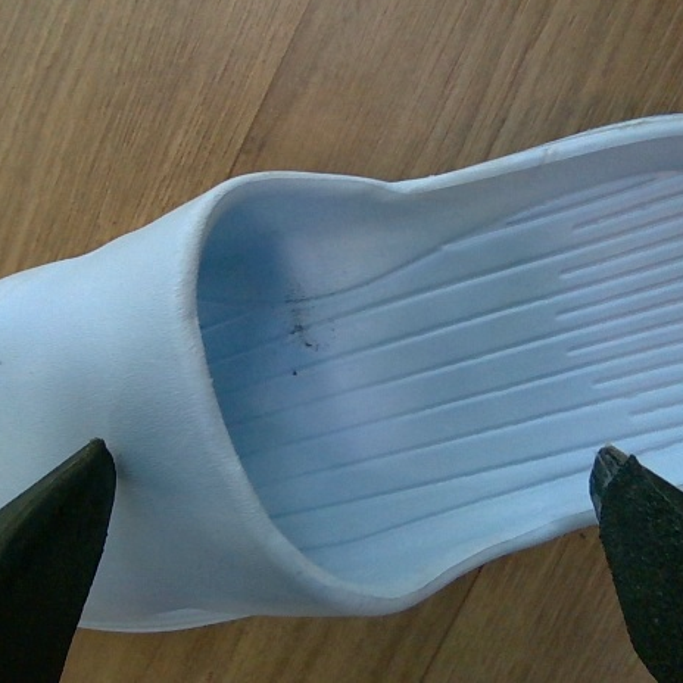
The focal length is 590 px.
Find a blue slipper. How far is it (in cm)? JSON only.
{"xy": [412, 373], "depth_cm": 13.9}
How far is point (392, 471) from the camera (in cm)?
13.9
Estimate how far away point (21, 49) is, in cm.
17.7
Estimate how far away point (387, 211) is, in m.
0.133
